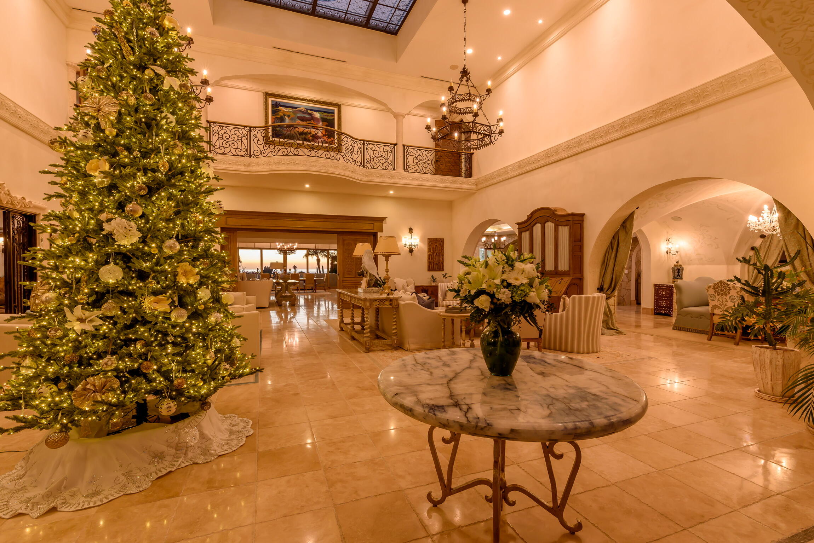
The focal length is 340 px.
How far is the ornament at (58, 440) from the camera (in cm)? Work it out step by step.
Opposite edges: (45, 444), (69, 434)
Actual size ≈ 14.1 cm
Apparent size = √((69 - 45)² + (444 - 434)²) = 26 px
Depth = focal length × actual size / apparent size = 340 × 14.1 / 26 = 184.4 cm
